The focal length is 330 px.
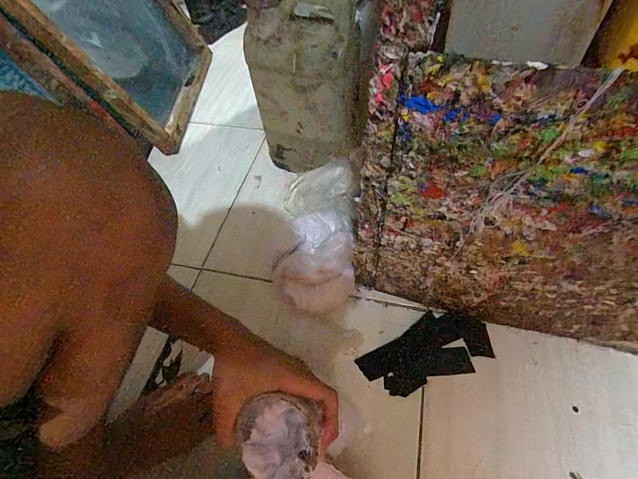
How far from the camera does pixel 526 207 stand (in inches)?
11.68

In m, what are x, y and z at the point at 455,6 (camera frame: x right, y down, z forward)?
(0.080, -0.137, 0.197)

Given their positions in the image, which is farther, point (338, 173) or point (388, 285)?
point (338, 173)

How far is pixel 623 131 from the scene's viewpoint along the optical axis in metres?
0.22

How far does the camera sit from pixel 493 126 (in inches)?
9.48

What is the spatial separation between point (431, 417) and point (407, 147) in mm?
368

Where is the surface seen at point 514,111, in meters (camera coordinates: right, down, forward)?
(0.134, -0.088, 0.229)

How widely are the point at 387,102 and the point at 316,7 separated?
376 millimetres

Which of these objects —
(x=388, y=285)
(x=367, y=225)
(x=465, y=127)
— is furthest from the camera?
(x=388, y=285)

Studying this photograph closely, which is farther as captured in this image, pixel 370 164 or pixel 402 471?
pixel 402 471

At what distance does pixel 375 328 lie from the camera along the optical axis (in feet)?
1.73

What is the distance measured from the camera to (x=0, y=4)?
562mm

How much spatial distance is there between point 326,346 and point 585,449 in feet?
1.16

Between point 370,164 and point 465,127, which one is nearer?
point 465,127

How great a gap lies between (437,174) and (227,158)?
2.223 ft

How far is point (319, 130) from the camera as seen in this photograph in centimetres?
60.2

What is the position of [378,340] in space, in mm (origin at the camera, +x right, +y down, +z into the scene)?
(91, 156, 515)

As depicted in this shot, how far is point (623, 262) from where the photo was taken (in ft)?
1.06

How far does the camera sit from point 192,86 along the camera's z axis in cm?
93.2

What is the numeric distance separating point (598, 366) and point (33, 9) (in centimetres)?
106.9

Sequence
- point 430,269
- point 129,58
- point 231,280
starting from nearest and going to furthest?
1. point 430,269
2. point 231,280
3. point 129,58

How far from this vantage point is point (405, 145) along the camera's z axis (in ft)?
0.92

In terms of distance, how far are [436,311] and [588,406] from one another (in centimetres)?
22.3
